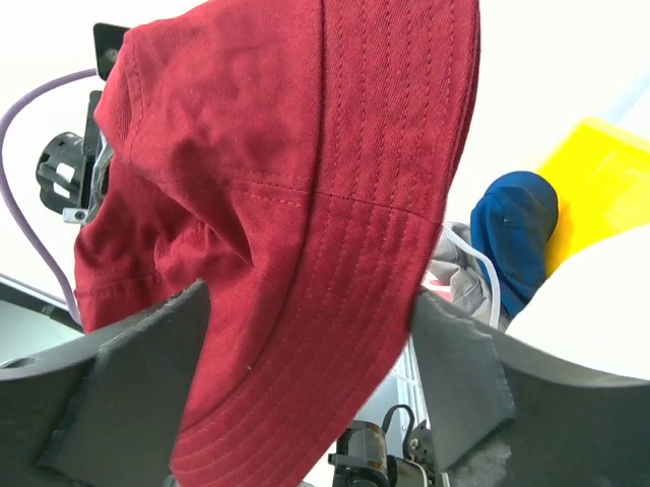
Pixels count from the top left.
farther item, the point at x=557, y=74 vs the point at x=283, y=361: The point at x=557, y=74.
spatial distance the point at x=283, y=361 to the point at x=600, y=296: 131 mm.
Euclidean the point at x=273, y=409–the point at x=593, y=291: 143 mm.
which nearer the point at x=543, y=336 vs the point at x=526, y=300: The point at x=543, y=336.
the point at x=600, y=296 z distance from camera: 159 mm.
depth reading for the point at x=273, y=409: 168 mm.
